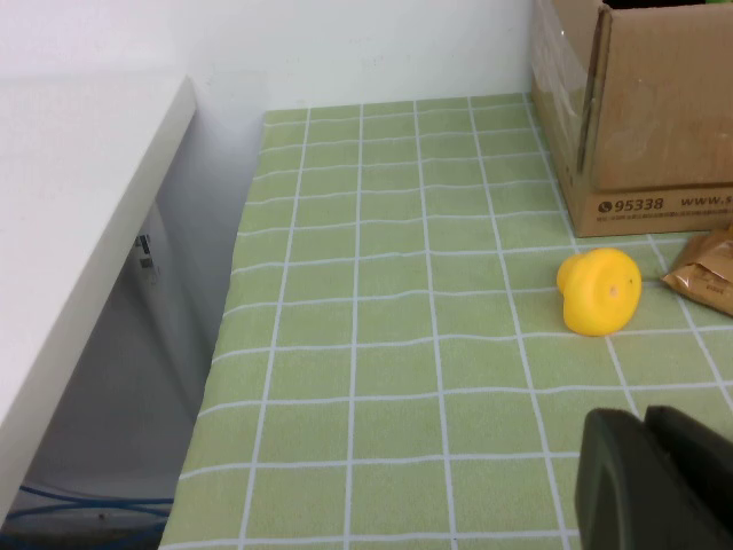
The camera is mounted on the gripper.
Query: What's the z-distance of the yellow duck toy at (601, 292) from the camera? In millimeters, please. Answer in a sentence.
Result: From where the picture was taken, the yellow duck toy at (601, 292) is about 378 mm away.
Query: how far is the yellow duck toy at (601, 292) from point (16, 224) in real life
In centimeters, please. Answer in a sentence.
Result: The real-world distance between point (16, 224) and the yellow duck toy at (601, 292) is approximately 36.8 cm.
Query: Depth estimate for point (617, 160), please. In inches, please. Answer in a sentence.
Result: Measured from the camera, point (617, 160) is 16.2 in away.
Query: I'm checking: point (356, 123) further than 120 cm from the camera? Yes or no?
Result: no
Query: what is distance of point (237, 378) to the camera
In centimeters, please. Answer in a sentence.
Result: The distance from the camera to point (237, 378) is 39.1 cm.
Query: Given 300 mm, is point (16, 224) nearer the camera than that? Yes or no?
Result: no
